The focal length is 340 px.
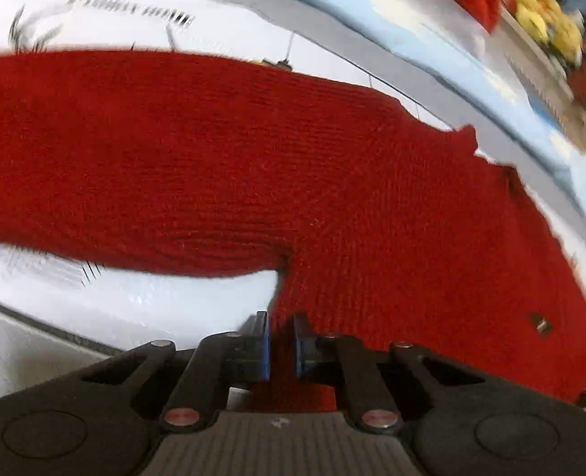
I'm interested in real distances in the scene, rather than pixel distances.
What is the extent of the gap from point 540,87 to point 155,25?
1520mm

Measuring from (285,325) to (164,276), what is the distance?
0.057 meters

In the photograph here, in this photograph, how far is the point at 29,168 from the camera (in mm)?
113

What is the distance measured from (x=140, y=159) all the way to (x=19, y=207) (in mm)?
61

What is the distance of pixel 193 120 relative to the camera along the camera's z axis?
6.36 inches

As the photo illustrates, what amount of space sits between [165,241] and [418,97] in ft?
1.051

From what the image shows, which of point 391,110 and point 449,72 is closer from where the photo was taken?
point 391,110

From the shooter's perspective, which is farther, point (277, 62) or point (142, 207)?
point (277, 62)

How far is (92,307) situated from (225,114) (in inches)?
4.71

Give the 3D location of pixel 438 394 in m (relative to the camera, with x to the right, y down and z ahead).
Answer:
(0.034, 0.036, 0.066)

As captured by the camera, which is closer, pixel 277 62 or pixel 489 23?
pixel 277 62

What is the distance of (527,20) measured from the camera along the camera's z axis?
83.9 centimetres

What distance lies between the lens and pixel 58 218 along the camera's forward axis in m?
0.115

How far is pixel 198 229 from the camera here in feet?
0.455

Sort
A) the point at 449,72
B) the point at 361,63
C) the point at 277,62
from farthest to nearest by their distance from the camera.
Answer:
the point at 449,72 > the point at 361,63 > the point at 277,62

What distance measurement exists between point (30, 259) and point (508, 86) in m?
0.778

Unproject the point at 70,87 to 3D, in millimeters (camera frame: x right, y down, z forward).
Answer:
(-117, -80, 136)

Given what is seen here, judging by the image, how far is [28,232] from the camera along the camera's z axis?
0.109 metres

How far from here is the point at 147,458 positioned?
0.149 ft

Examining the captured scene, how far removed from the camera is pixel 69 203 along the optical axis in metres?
0.117

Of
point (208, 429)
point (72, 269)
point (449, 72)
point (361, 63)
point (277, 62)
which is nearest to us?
point (208, 429)

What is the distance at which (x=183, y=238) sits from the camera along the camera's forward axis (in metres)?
0.136

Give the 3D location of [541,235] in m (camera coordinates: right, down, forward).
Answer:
(0.298, -0.003, 0.325)
